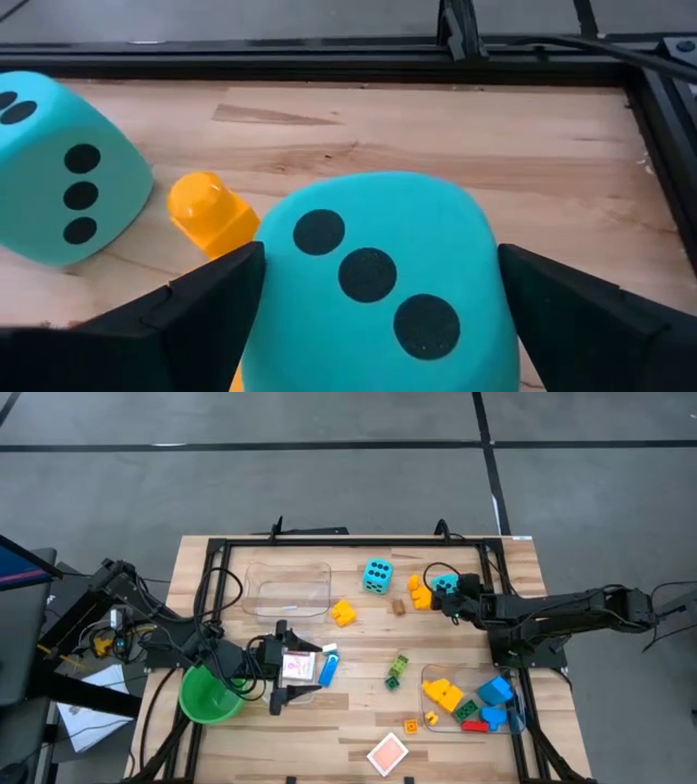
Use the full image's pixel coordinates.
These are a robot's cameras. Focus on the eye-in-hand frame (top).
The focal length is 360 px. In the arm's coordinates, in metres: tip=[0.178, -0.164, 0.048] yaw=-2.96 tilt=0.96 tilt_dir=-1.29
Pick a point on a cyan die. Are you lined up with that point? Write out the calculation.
Cyan die: pixel (376, 277)
Where the gripper would land if lowered vertically: (382, 256)
Offset right in the image ~ -0.002 m
Offset up in the image ~ -0.010 m
Image right, in the arm's axes = (cos(yaw), sin(yaw)) = (cos(-2.96), sin(-2.96)) = (-0.984, -0.181)
Image up, in the arm's axes = (-sin(yaw), cos(yaw)) = (0.181, -0.984)
Move = offset right * image right + offset up * image up = -0.002 * (-0.984, -0.181) + (-0.010) * (0.181, -0.984) = (0.000, 0.010) m
Target = tip + move = (0.178, -0.164) + (0.000, 0.010) = (0.178, -0.154) m
Length of the move = sqrt(0.000**2 + 0.010**2) = 0.010 m
Lined up (within 0.02 m)? 0.010 < 0.02, so yes
